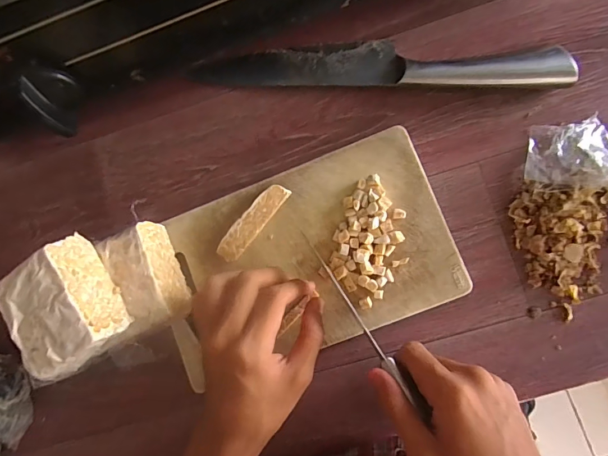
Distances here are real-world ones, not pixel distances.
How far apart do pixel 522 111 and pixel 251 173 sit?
0.235m

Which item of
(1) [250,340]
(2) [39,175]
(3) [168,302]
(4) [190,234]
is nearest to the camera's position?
(1) [250,340]

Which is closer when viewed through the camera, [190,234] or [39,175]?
[190,234]

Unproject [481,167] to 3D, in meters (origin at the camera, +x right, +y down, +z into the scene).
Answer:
(0.148, -0.050, 0.318)

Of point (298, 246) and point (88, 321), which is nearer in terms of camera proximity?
point (88, 321)

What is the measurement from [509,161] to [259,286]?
0.227 metres

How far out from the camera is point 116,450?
0.336 metres

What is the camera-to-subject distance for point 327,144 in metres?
0.336

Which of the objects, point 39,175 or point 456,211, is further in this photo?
point 39,175

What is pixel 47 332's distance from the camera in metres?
0.261

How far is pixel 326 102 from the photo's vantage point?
33.8 cm

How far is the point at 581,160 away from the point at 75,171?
17.30 inches

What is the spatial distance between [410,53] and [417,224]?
148 mm

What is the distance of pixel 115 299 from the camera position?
0.955ft

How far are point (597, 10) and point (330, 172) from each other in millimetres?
259

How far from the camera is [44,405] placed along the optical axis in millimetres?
343

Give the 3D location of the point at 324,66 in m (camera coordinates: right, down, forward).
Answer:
(0.018, -0.142, 0.338)

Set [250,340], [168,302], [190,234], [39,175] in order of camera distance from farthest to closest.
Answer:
[39,175]
[190,234]
[168,302]
[250,340]

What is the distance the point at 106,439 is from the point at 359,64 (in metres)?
0.395

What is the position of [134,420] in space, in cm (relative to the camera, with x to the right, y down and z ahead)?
(-14.7, 16.6, 33.3)

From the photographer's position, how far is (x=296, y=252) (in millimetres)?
321

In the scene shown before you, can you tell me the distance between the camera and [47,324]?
0.260 meters

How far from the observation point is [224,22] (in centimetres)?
27.3
